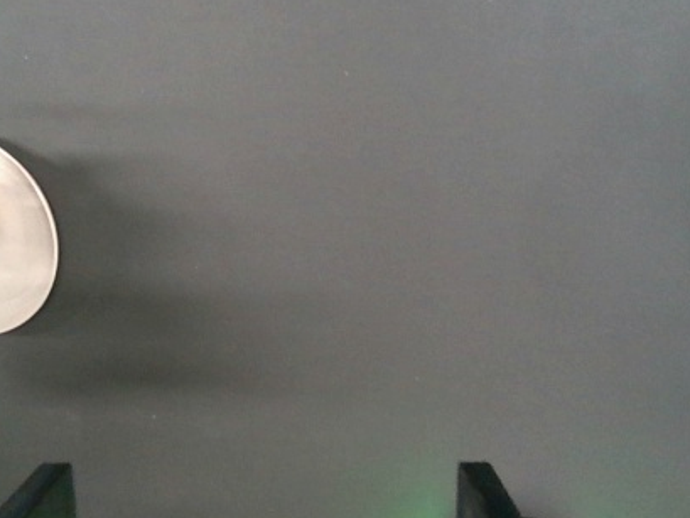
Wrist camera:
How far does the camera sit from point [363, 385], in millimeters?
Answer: 621
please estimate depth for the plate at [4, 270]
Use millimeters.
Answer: 604
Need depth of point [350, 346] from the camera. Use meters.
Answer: 0.610
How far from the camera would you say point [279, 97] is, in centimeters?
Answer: 54.8
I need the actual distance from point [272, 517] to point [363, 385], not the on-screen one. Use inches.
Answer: 7.1
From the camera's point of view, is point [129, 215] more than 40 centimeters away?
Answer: yes
